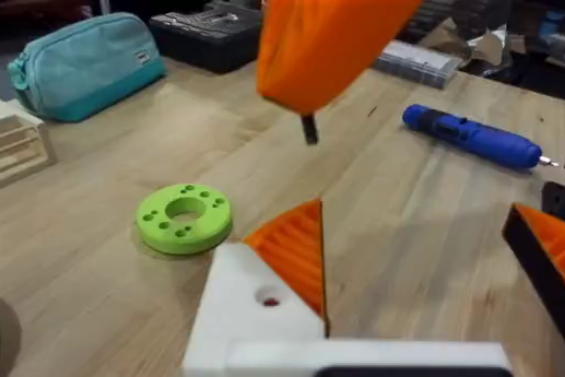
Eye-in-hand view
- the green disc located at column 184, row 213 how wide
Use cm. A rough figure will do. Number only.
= 9
